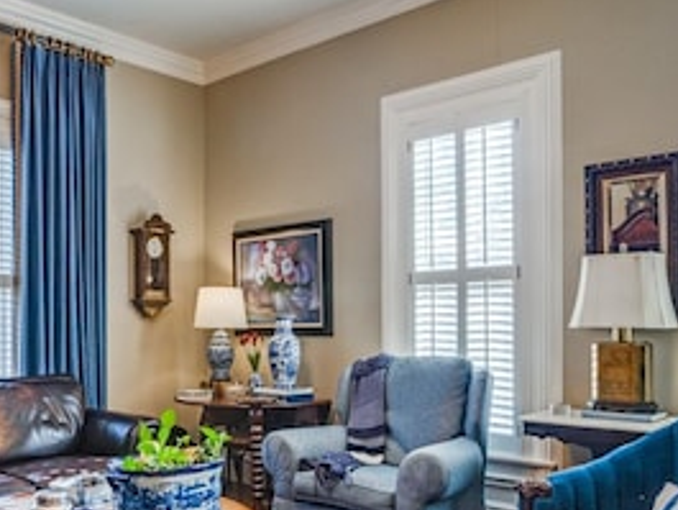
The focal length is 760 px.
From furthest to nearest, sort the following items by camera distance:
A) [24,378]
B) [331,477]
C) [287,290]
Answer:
1. [287,290]
2. [24,378]
3. [331,477]

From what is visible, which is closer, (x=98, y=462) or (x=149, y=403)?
(x=98, y=462)

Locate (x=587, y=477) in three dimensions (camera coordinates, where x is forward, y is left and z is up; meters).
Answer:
(2.78, -0.87, -0.81)

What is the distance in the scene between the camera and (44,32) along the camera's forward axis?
471 cm

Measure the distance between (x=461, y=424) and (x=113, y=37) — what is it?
3388 millimetres

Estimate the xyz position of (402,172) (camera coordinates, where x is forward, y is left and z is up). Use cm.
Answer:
(463, -35, 46)

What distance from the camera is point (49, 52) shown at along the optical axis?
466 cm

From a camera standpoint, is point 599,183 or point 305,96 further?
point 305,96

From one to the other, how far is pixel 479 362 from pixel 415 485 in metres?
1.19

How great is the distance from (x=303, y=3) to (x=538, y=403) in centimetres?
274

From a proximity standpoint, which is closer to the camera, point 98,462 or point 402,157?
point 98,462

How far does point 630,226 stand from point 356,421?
162 cm

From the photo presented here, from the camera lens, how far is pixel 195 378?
549 centimetres

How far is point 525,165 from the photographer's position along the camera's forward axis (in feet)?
13.7

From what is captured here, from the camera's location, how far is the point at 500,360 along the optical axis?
4171mm

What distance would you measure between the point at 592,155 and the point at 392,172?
1143 millimetres

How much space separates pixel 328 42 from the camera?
16.6ft

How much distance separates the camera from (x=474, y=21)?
174 inches

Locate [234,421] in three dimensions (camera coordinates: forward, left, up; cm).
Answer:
(458, 66, -104)

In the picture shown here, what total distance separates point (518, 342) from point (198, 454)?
7.30 ft

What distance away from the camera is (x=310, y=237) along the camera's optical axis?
498cm

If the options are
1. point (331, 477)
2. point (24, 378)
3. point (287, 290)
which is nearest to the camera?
point (331, 477)

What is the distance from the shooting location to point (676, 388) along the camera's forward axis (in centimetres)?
358
